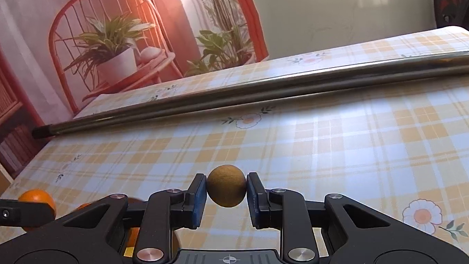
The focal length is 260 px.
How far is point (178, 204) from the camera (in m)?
0.097
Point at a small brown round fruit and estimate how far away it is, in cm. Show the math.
Pixel: (226, 191)
Endpoints: (226, 164), (226, 207)
Span in pixels = 207 − 164 = 43 px
True span ≈ 2.3 cm
Depth = focal length × true span / span in pixels = 260 × 2.3 / 43 = 13.9 cm
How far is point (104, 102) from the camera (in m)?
0.602
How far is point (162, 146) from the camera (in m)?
0.326
